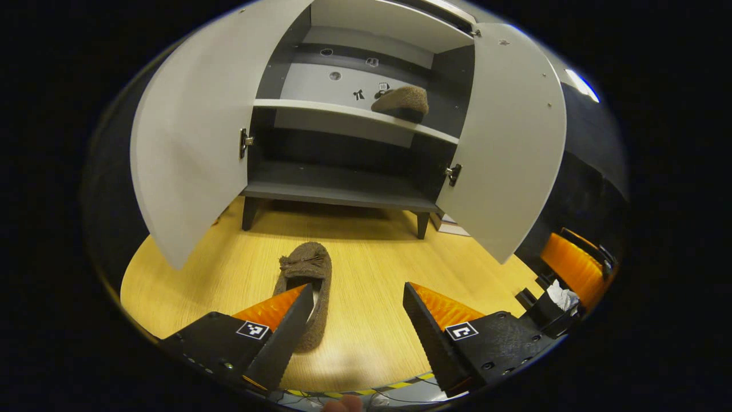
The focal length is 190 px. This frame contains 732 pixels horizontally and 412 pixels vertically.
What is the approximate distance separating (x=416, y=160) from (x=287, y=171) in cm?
38.7

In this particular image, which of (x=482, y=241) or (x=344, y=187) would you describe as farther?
(x=344, y=187)

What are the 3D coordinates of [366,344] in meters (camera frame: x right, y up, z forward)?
(0.003, -0.224, 0.195)

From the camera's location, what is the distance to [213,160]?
162 millimetres

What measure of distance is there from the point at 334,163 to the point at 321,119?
16.7cm

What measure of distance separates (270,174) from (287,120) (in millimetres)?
224

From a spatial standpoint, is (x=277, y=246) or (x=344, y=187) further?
(x=344, y=187)

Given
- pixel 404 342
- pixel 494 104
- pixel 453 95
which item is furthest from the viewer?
pixel 453 95

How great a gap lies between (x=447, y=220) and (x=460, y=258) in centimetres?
15.9

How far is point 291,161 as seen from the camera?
1.628ft

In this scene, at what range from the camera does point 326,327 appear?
213 mm

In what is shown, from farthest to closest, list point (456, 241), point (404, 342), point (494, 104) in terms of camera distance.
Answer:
1. point (456, 241)
2. point (494, 104)
3. point (404, 342)

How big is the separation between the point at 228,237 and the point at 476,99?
65.9 cm

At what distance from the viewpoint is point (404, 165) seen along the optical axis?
61.0cm

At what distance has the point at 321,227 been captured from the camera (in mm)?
437

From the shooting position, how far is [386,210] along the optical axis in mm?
591

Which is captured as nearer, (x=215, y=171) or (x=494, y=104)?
(x=215, y=171)

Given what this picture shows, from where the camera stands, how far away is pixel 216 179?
181 millimetres

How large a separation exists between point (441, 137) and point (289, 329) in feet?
1.390

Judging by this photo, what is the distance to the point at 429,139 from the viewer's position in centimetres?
47.9

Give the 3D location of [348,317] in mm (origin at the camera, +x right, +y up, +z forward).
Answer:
(-25, -193, 237)

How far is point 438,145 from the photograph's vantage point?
440 millimetres

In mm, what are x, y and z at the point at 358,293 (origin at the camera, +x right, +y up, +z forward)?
(-10, -168, 288)
